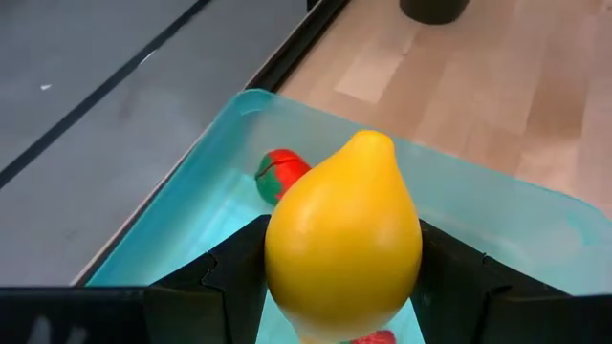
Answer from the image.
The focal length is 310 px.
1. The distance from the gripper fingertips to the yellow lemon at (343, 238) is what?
3.6 centimeters
